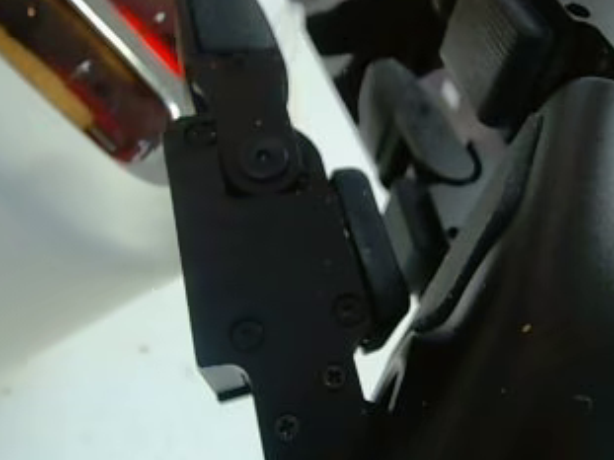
**Question:** In this image, is the point at [24, 269] over 30 cm away from the camera?
**Answer:** Nope

**Question:** In this image, is the point at [105, 182] over 20 cm away from the camera?
**Answer:** Nope

**Question:** In this image, is the point at [241, 192] over 13 cm away from the camera?
**Answer:** Nope

**Question:** In this image, is the point at [528, 316] over 10 cm away from the camera?
**Answer:** Nope

**Question:** In this image, is the point at [99, 380] over 20 cm away from the camera?
**Answer:** Yep

**Question:** In this image, is the point at [14, 285] over 33 cm away from the camera?
**Answer:** Nope

